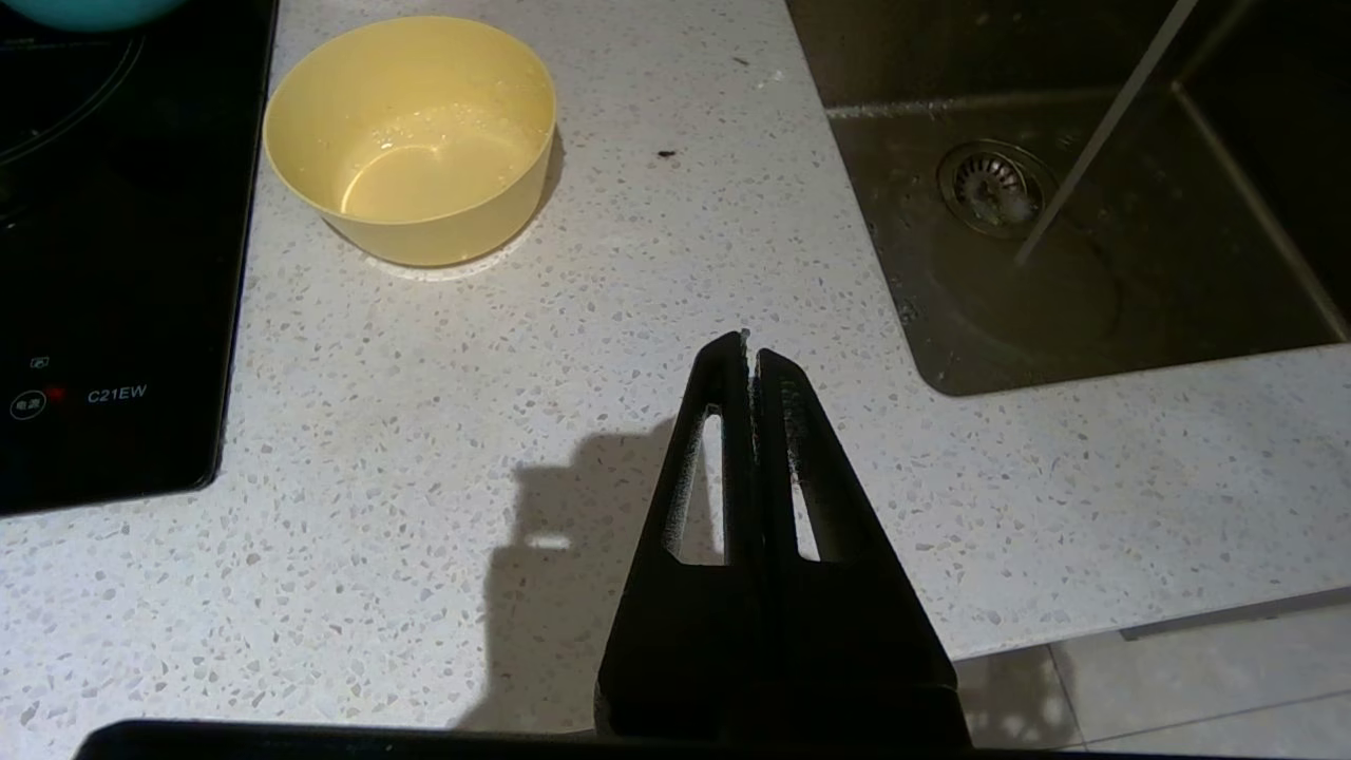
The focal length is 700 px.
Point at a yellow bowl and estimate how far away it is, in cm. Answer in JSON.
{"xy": [412, 137], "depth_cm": 34.8}
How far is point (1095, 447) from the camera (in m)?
0.297
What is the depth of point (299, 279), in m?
0.313
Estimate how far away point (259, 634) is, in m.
0.248
